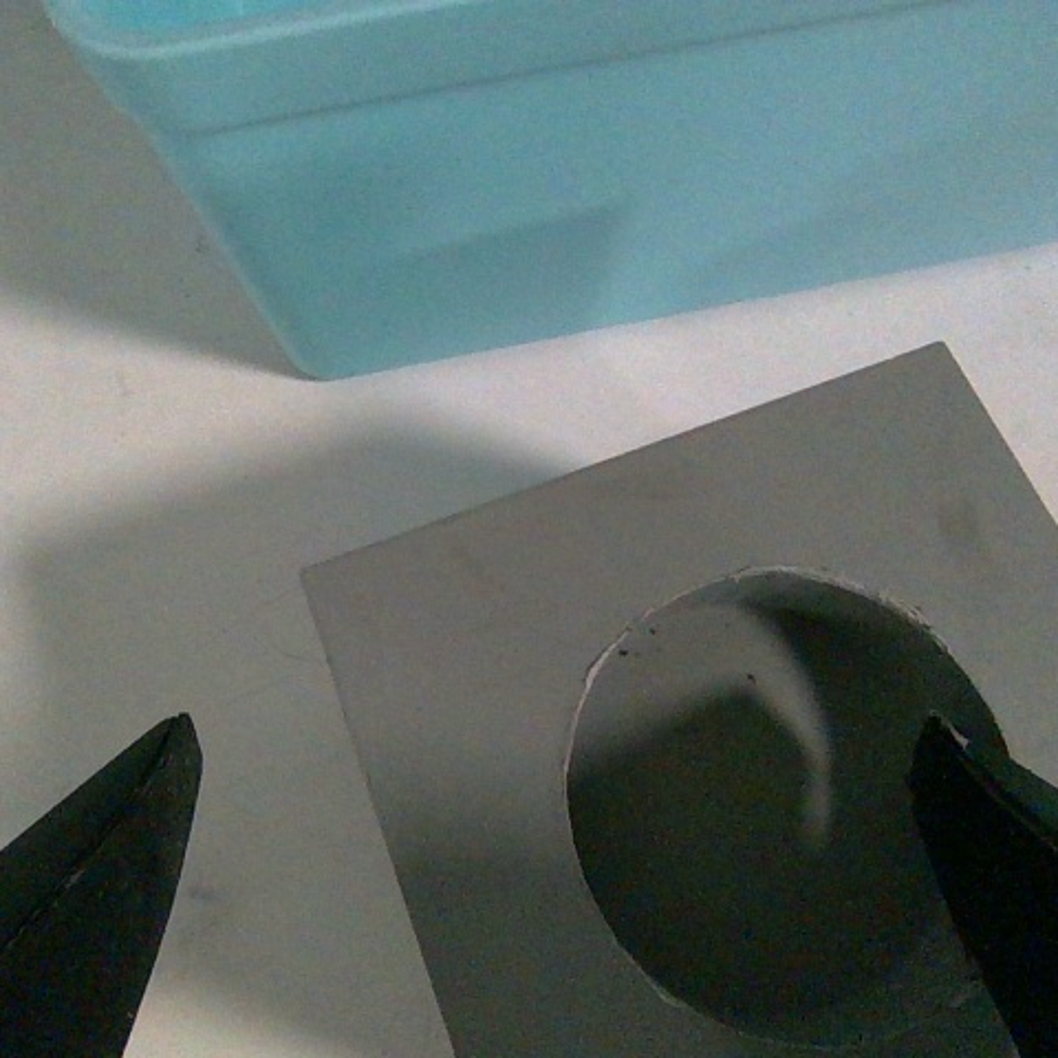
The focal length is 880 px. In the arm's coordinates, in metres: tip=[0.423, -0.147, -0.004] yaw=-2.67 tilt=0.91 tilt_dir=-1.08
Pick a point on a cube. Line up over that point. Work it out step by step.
Cube: at (459, 664)
Spot straight below the gripper: (534, 726)
Error right in the picture: about -0.009 m
Error up in the picture: about 0.007 m
Picture right, in the arm's axes = (cos(yaw), sin(yaw)) = (cos(-2.67), sin(-2.67)) = (-0.891, -0.454)
Picture up, in the arm's axes = (-sin(yaw), cos(yaw)) = (0.454, -0.891)
Move = error right * picture right + error up * picture up = -0.009 * (-0.891, -0.454) + 0.007 * (0.454, -0.891) = (0.011, -0.002) m
Target = tip + move = (0.423, -0.147) + (0.011, -0.002) = (0.434, -0.149) m
Length of the move = sqrt(0.011^2 + (-0.002)^2) = 0.011 m
Lined up before the move (within 0.02 m)? 0.011 < 0.02, so yes
